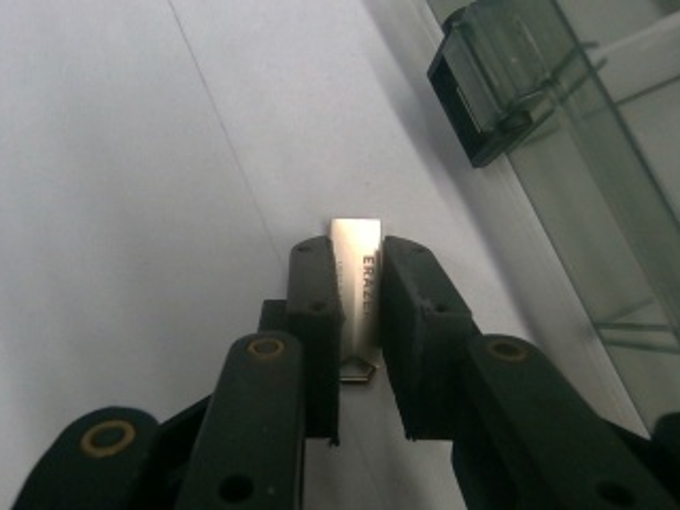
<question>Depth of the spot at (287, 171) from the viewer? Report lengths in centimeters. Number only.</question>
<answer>11.6</answer>
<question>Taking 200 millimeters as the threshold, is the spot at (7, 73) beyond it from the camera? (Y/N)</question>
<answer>N</answer>
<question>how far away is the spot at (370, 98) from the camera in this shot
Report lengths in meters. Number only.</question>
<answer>0.118</answer>
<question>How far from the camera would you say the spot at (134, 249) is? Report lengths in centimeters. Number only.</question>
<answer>11.3</answer>
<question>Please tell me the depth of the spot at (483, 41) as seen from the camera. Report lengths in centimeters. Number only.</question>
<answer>8.6</answer>
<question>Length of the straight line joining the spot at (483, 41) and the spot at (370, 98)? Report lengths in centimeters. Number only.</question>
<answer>3.7</answer>
